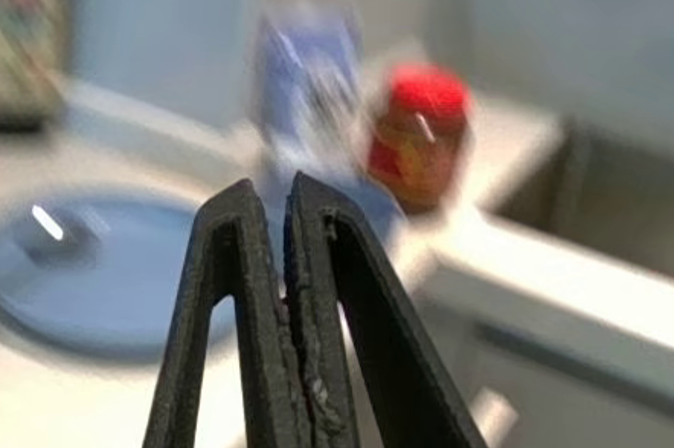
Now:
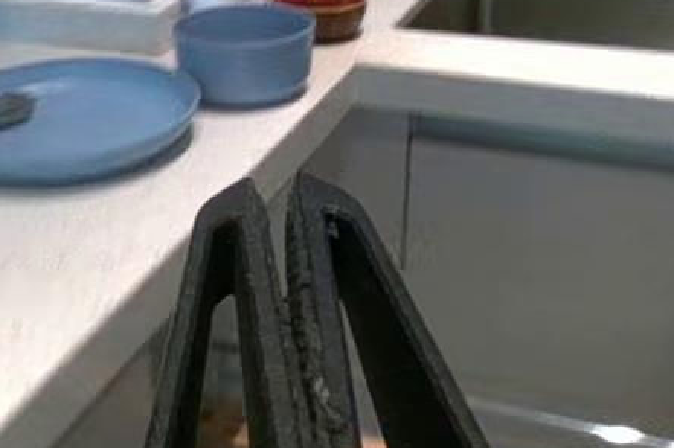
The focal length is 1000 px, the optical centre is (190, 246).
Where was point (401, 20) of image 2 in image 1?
[482, 201]
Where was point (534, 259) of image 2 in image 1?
out of view
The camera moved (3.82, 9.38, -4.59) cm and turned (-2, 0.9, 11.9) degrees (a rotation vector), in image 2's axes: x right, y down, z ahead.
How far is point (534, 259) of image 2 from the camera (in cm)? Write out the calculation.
Match in image 1: out of view, so can't triangulate
Depth by eye ≈ 88.2 cm
